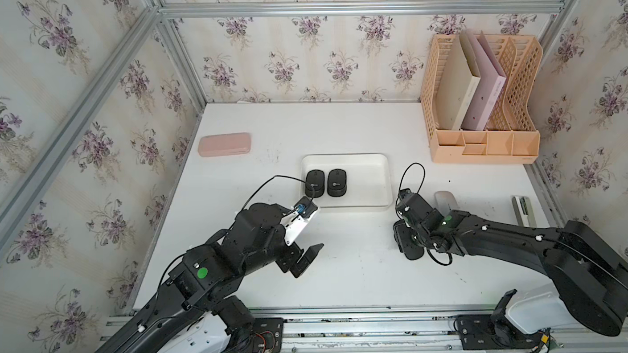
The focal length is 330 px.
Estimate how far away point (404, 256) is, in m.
0.858
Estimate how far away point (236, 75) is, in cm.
118.1
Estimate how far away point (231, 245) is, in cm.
52.0
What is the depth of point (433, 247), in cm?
63.9
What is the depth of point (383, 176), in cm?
102.1
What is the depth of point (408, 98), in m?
1.264
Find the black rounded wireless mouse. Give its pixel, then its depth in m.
(336, 182), 0.970 m
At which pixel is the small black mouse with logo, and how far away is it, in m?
(315, 182), 0.979 m
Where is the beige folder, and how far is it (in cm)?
(458, 75), 102.5 cm
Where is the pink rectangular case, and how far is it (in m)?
(230, 144), 1.079 m
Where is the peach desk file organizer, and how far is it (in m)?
(511, 135), 1.024 m
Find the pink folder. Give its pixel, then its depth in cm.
(493, 77), 89.4 cm
